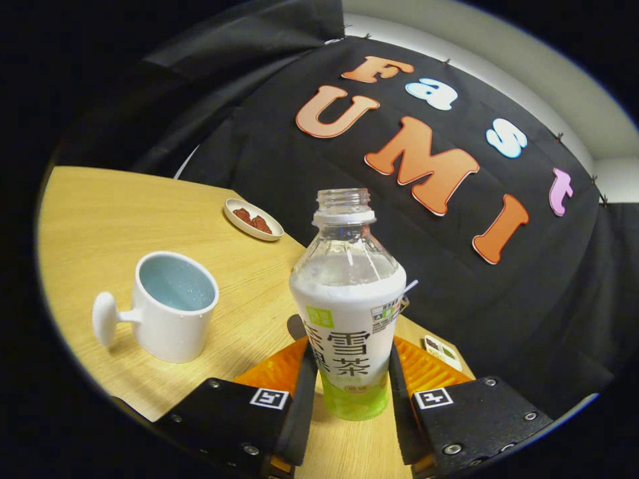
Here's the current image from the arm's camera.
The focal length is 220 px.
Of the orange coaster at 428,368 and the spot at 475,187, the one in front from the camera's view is the orange coaster at 428,368.
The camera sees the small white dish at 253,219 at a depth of 63.1cm.
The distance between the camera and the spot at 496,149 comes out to 56.8cm.
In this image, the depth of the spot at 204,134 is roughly 80.1cm.
